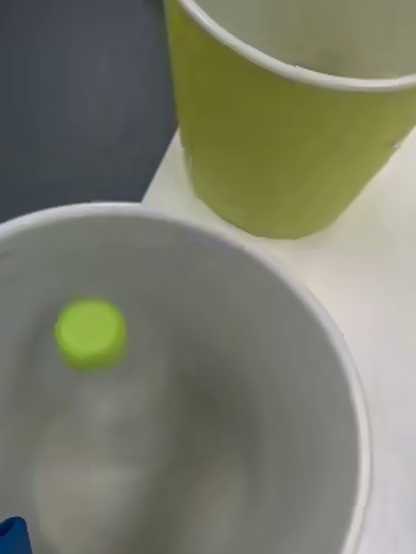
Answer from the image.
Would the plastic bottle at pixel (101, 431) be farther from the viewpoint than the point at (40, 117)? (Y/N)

N

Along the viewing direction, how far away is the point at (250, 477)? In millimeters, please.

430 mm or so.

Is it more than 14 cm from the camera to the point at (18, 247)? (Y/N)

Y

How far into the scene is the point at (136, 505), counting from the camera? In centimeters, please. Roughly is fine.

Somewhere near 45 cm.

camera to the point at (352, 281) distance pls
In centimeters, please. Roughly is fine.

53 cm from the camera.

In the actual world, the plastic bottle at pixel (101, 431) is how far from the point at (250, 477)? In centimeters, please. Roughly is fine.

The distance is about 12 cm.

